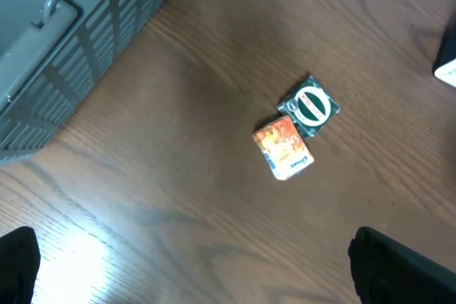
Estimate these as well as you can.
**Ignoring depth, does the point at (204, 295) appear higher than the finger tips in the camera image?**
no

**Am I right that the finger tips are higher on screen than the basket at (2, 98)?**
no

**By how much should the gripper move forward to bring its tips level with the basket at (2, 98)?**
roughly 0.084 meters

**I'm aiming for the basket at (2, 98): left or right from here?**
left

